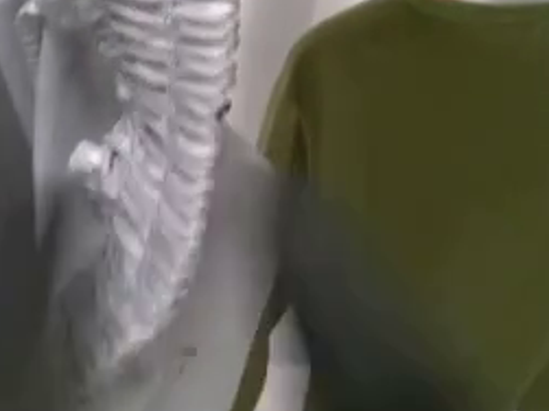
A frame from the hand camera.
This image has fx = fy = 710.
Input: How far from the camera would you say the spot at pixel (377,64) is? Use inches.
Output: 18.9 inches.
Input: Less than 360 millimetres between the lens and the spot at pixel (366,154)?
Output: No.
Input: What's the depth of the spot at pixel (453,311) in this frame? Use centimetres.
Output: 67.4 centimetres.
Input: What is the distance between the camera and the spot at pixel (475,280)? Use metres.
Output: 0.650 metres.
